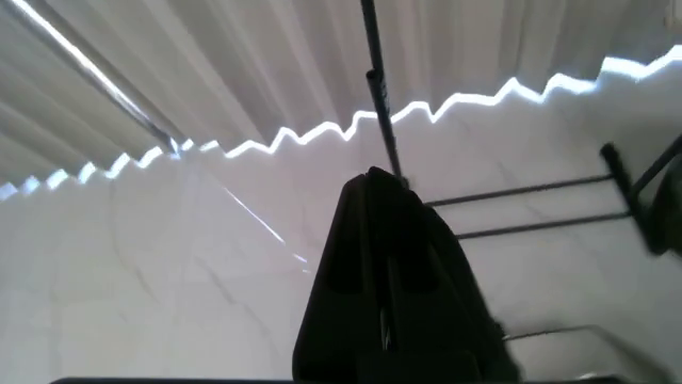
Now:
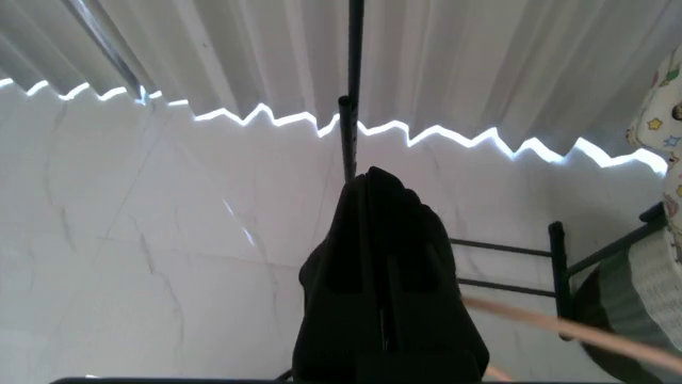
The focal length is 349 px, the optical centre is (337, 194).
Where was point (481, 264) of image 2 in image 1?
[540, 206]
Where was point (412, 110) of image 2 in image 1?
[427, 87]
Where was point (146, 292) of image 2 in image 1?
[231, 323]
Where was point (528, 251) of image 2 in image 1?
[585, 180]
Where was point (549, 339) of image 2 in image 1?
[636, 259]
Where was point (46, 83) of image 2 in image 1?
[91, 164]
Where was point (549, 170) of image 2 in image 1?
[583, 99]
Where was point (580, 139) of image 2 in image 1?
[606, 58]
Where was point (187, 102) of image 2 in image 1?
[216, 143]
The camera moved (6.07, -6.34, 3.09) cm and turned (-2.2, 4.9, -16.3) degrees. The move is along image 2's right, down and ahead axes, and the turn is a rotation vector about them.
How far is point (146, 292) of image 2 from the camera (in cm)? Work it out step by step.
In image 1: (231, 323)
Lens distortion: small
Without the rotation = (231, 323) rotated by (2.2, -4.9, 16.3) degrees = (168, 273)
Shift in x = 168 - 146 = 22 px
Pixels from centre = 168 - 337 = -169 px
Depth = (focal length · move right - pixels from centre · move ahead) / shift = (349 · 6.07 - (-169) · 3.09) / 22 = (2118.43 - (-522.21)) / 22 = 2640.64 / 22 = 120.0 cm
